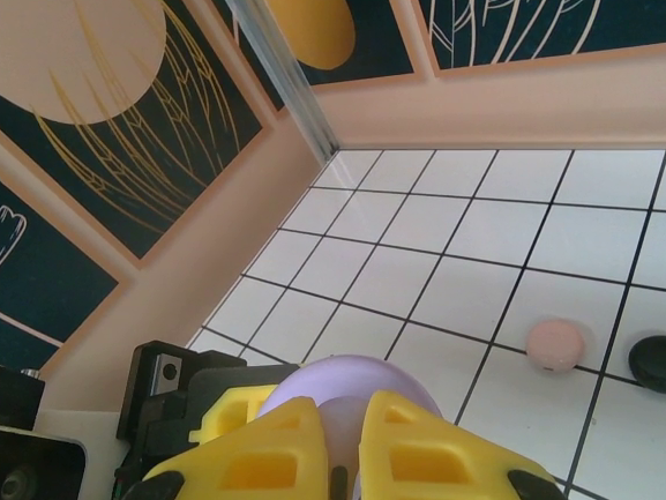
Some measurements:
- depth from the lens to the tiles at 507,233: 544 mm
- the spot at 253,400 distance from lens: 134 mm
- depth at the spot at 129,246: 652 mm
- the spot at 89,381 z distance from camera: 628 mm
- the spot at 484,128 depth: 684 mm
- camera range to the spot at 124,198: 639 mm
